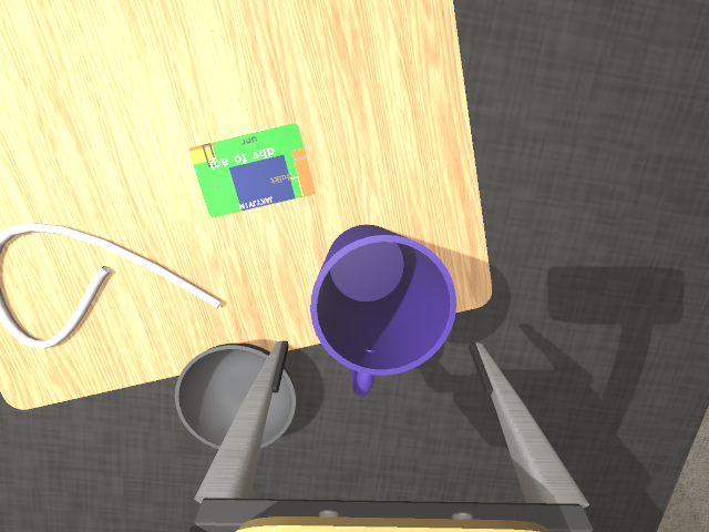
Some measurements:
Query: Please report the distance between the lens and the point at [451, 221]. Use cm. Format: JSON
Result: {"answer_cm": 23.4}
Query: How far away from the viewer does the point at [390, 355] sit? Use cm. Format: JSON
Result: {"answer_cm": 14.9}
Query: Need depth of the bowl at [224, 391] from the camera. Use cm. Format: JSON
Result: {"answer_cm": 25.1}
Query: If I'm looking through this camera, how far away is the mug at [381, 304]? Use cm. Format: JSON
Result: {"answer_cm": 22.7}
